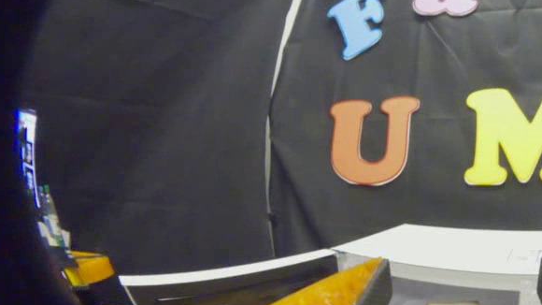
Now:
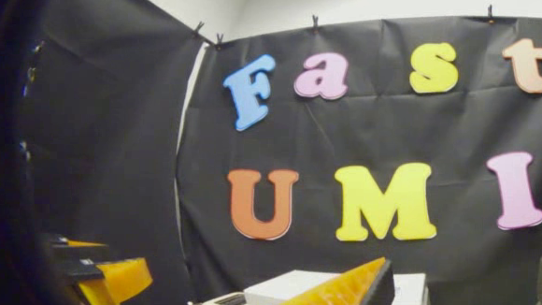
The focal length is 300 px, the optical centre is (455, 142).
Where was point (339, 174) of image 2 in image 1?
[472, 99]
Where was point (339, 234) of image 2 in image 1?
[469, 176]
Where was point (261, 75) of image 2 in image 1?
[371, 0]
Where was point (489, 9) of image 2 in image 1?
out of view
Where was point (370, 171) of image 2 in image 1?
[513, 95]
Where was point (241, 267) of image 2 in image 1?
[336, 220]
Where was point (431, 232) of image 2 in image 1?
out of view
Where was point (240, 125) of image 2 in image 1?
[348, 54]
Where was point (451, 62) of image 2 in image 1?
out of view
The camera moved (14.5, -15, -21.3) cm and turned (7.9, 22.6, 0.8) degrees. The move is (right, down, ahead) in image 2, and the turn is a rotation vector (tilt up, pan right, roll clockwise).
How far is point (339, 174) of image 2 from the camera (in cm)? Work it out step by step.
Same point in image 1: (472, 99)
Lens distortion: too large to triangulate
Depth by eye ≈ 103.4 cm
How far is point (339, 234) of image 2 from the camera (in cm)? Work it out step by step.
Same point in image 1: (469, 176)
Lens distortion: too large to triangulate
Depth by eye ≈ 97.3 cm
